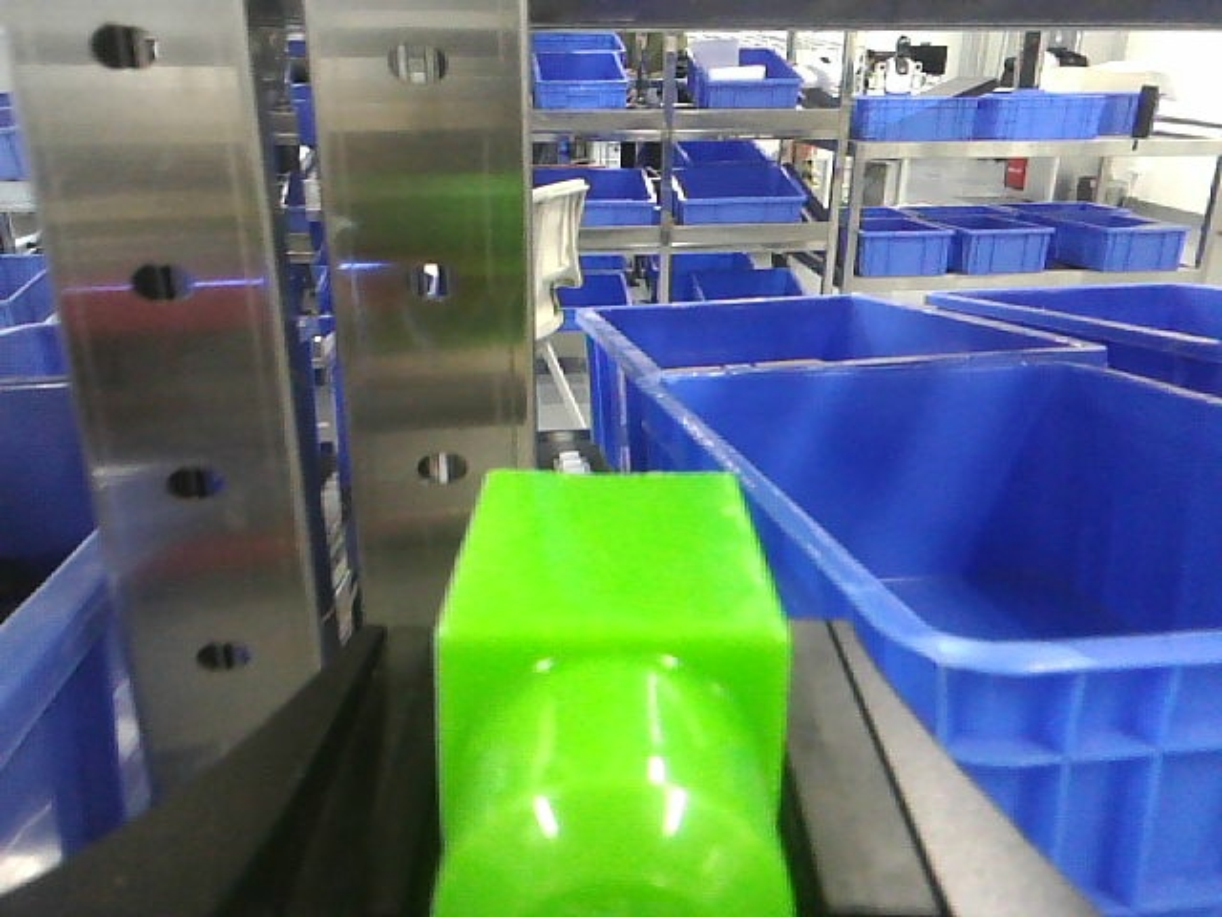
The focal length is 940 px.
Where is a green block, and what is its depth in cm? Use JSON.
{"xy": [606, 574], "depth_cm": 9.5}
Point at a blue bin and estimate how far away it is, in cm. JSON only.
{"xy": [1033, 499], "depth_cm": 67.5}
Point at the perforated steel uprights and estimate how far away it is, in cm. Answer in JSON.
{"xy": [413, 285], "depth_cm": 22.8}
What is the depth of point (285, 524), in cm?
23.8
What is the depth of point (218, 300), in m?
0.221
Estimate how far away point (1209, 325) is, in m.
1.089
